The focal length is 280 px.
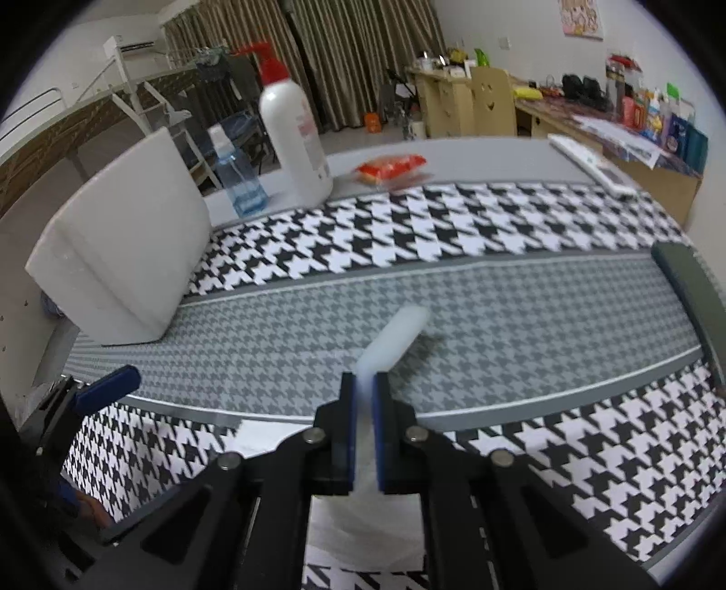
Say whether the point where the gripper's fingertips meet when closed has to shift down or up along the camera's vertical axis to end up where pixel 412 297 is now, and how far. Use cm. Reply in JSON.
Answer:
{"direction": "up", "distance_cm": 4.4}

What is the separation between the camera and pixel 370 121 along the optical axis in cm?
265.8

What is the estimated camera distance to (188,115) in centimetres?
127.0

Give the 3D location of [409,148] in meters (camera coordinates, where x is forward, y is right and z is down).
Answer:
(0.357, 0.068, -0.236)

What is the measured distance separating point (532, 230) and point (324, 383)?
0.21 meters

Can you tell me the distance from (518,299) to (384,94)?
3.46 meters

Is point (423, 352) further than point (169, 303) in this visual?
No

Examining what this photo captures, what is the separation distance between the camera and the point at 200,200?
10.97 inches

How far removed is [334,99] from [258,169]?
53.17 inches

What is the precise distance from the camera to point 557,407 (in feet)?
0.38

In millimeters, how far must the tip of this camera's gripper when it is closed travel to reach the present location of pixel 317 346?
58

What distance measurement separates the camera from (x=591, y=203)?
0.700 feet

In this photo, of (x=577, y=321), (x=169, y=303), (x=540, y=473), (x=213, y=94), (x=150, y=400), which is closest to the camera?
(x=540, y=473)

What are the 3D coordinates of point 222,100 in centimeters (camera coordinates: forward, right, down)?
(256.5, -188.5, -279.3)

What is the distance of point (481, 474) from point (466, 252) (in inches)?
6.69

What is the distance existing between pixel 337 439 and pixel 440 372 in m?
0.09

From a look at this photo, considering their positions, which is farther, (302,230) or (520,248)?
(302,230)

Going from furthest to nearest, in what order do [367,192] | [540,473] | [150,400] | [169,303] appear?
[367,192] > [169,303] > [150,400] > [540,473]

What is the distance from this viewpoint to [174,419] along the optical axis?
16.1 cm

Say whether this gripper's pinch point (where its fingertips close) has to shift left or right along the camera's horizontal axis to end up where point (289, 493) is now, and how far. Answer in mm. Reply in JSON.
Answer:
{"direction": "left", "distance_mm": 19}

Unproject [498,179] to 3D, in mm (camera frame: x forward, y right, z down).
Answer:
(264, 154, -148)

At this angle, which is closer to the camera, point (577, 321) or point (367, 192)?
point (577, 321)

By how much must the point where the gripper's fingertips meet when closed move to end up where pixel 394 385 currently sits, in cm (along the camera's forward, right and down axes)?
(2.0, 1.6, 0.6)

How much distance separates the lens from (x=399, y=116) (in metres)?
2.61

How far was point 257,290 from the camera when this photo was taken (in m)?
0.23

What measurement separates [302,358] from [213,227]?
0.906 ft

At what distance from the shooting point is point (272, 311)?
206 mm
